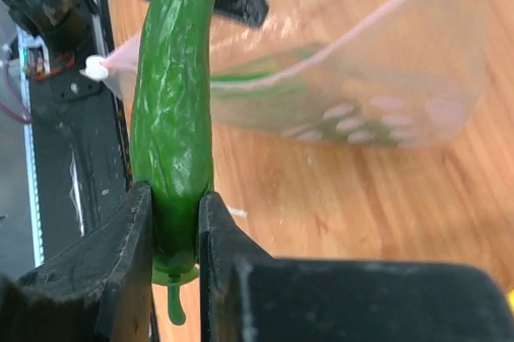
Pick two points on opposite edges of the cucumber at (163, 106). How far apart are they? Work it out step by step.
True span ≈ 2.5 cm
Endpoints: (133, 102), (209, 112)
Span in pixels = √((209 - 133)² + (112 - 102)²) = 77 px
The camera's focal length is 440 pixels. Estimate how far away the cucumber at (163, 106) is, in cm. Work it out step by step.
Distance from the camera = focal length × true span / span in pixels = 440 × 2.5 / 77 = 14.3 cm
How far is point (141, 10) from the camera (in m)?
0.632
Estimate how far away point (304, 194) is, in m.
0.501
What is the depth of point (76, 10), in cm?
61.0
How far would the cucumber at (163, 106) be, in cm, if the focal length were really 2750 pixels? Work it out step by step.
Distance from the camera = focal length × true span / span in pixels = 2750 × 2.5 / 77 = 89.3 cm
